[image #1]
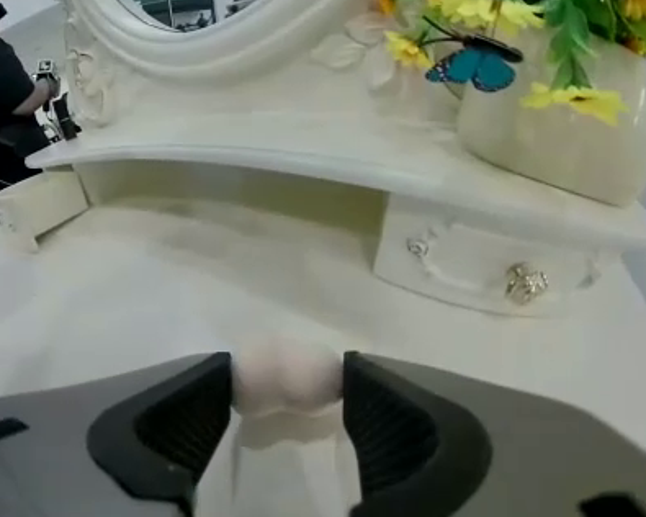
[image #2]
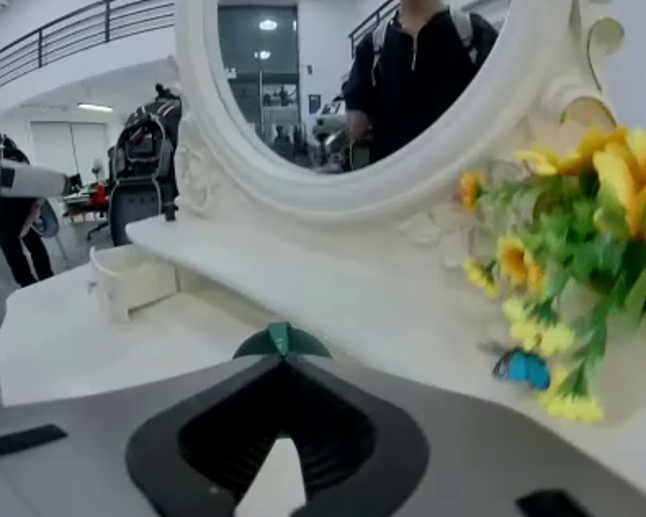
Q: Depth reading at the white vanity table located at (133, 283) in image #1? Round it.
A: 0.17 m
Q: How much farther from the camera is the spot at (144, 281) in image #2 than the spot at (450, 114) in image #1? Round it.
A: 0.14 m
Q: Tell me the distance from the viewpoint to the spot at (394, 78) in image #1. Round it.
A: 0.18 m
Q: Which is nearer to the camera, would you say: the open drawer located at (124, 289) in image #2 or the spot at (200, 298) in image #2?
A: the open drawer located at (124, 289) in image #2
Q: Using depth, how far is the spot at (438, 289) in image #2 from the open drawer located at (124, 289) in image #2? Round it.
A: 0.41 m
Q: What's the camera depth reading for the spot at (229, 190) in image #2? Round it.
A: 0.38 m
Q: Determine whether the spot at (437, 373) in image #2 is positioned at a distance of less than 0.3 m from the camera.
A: yes
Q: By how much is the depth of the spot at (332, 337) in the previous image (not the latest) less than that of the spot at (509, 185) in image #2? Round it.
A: 0.03 m
